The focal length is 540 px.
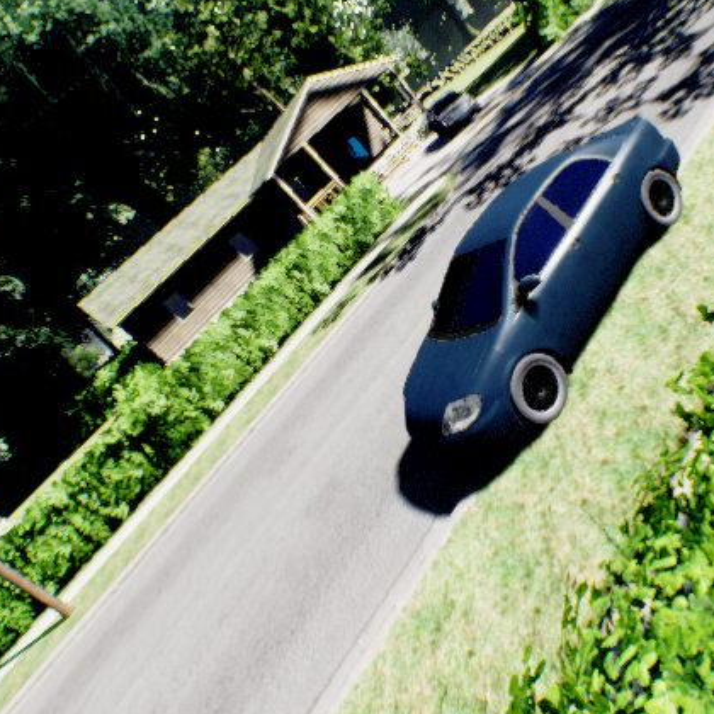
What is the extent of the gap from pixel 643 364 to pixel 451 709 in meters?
3.35

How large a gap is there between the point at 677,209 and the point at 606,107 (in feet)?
21.7

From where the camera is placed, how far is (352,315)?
48.3 ft

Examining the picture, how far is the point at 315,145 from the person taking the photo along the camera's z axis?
1327 inches

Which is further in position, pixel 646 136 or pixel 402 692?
pixel 646 136

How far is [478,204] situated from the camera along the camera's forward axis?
43.8 feet

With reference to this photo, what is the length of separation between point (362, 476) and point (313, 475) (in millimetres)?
1538

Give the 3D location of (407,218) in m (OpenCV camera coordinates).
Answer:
(1.74, -4.77, 17.97)

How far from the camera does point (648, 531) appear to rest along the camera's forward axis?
202cm

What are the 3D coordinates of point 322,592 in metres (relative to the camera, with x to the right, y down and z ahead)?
(-0.36, 2.72, 6.87)

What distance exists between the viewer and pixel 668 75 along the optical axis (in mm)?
9880

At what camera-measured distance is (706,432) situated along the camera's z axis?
221 centimetres

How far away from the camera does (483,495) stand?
5628 mm

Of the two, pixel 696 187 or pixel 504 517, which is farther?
pixel 696 187

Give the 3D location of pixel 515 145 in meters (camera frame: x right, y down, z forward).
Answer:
(4.60, -6.14, 14.72)

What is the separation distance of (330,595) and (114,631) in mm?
6425

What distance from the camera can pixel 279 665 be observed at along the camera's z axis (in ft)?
21.5

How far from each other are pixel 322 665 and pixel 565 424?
11.4ft

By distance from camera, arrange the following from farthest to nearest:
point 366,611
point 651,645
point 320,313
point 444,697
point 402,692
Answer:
point 320,313, point 366,611, point 402,692, point 444,697, point 651,645

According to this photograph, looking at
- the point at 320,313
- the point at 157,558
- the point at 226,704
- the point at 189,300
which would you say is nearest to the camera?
the point at 226,704

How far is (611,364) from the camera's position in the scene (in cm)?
544

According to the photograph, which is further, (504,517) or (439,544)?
(439,544)

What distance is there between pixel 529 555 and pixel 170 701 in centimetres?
559
